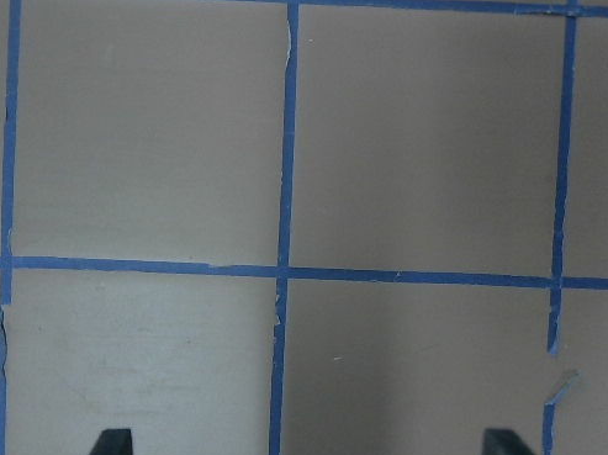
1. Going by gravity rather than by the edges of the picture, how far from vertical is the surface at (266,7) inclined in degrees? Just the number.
90
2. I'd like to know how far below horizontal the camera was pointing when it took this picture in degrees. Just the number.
85
